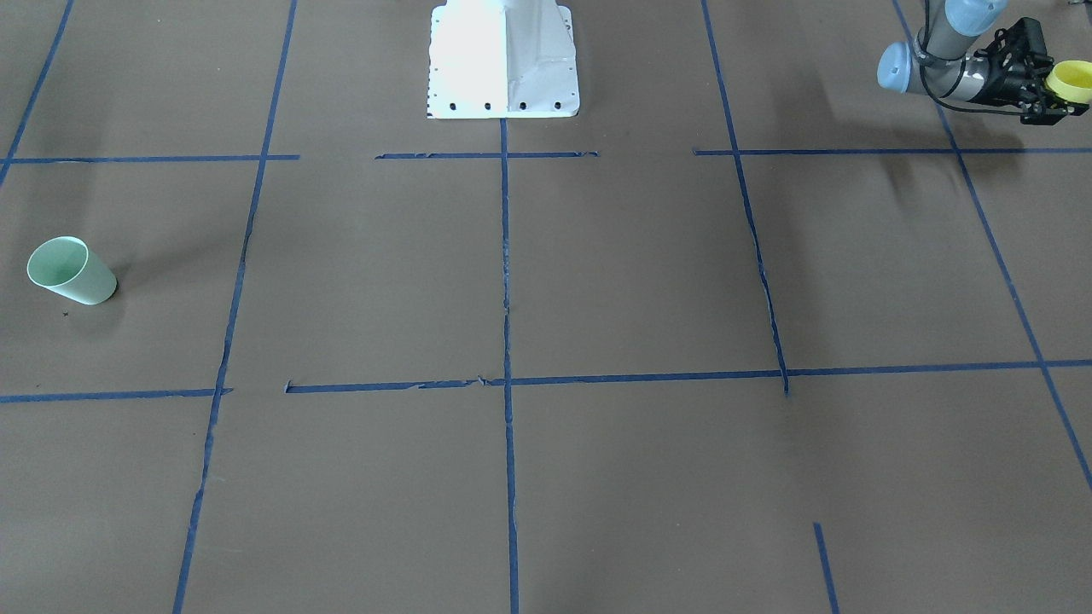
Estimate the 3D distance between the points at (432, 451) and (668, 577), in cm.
34.5
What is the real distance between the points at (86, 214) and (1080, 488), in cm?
150.8
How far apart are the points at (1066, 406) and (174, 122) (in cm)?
146.6
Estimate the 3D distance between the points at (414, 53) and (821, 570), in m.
1.054
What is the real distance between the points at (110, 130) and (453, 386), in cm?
73.6
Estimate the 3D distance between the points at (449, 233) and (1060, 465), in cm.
93.8
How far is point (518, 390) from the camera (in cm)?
82.6
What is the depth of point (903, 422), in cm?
84.0
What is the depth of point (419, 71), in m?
1.062
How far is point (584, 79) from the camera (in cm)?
106.6
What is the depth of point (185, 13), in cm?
109.4
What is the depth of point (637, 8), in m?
1.157
